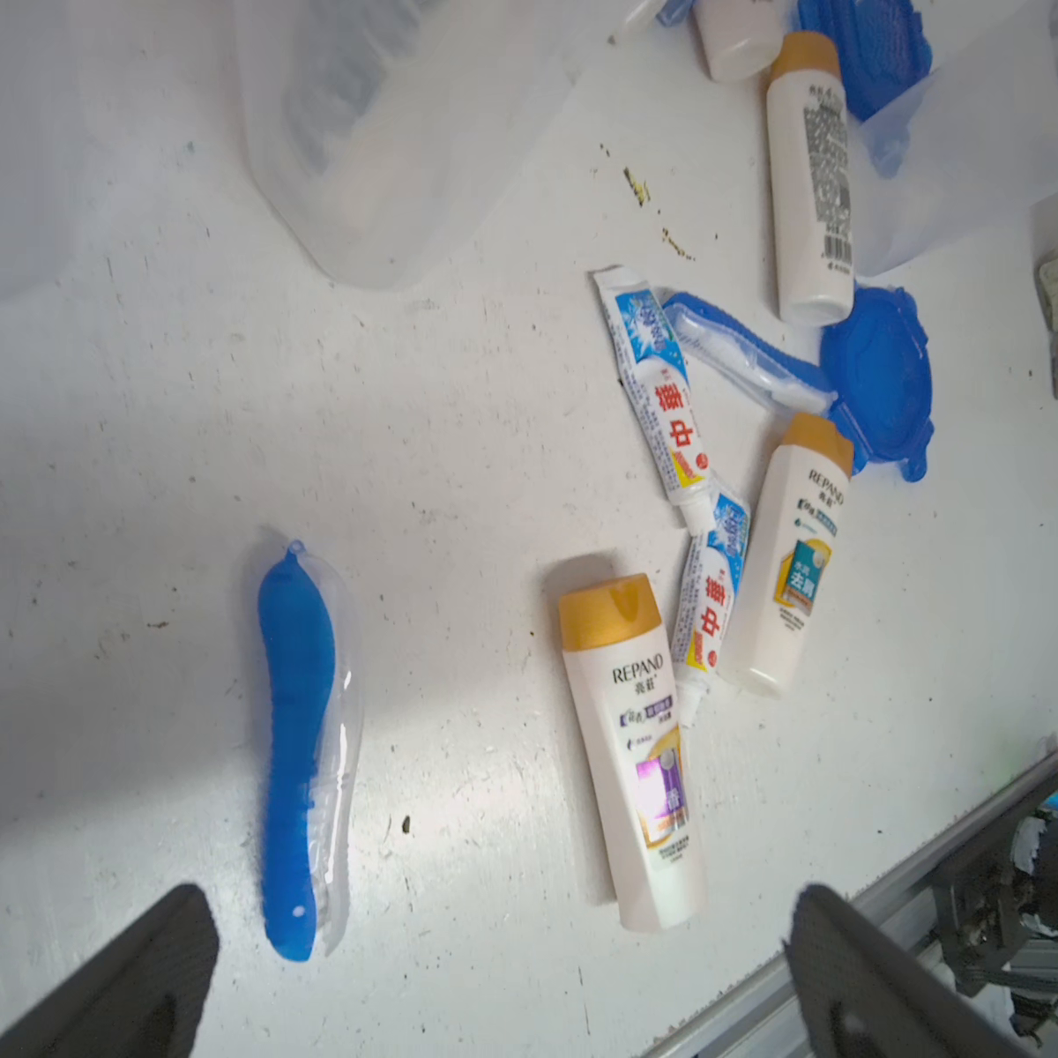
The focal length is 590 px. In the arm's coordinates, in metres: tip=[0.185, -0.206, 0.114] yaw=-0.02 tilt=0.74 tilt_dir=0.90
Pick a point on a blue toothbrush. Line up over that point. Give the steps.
Blue toothbrush: pixel (299, 751)
Spot straight below the gripper: (326, 778)
Offset right in the picture ≈ -0.009 m
Offset up in the picture ≈ 0.009 m
Picture right, in the arm's axes = (cos(yaw), sin(yaw)) = (cos(-0.02), sin(-0.02)) = (1.000, -0.020)
Picture up, in the arm's axes = (-sin(yaw), cos(yaw)) = (0.020, 1.000)
Move = offset right × picture right + offset up × picture up = -0.009 × (1.000, -0.020) + 0.009 × (0.020, 1.000) = (-0.009, 0.009) m
Target = tip + move = (0.185, -0.206) + (-0.009, 0.009) = (0.176, -0.197) m
Distance to move = √((-0.009)² + 0.009²) = 0.013 m
Lined up before the move (within 0.02 m)? 0.013 < 0.02, so yes
